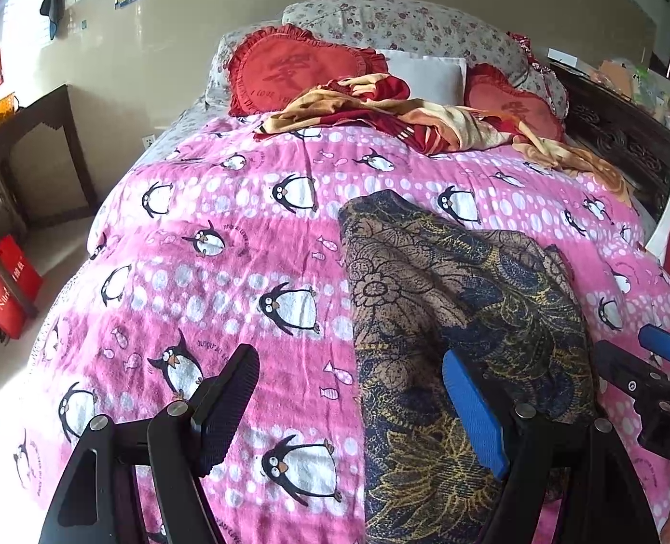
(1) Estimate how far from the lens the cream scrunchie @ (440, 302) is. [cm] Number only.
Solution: No cream scrunchie in view.
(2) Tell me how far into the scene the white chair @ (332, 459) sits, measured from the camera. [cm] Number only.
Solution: Not in frame.
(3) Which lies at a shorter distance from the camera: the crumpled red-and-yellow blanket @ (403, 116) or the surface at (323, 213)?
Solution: surface at (323, 213)
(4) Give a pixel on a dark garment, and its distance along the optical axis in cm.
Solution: (451, 300), 20.4 centimetres
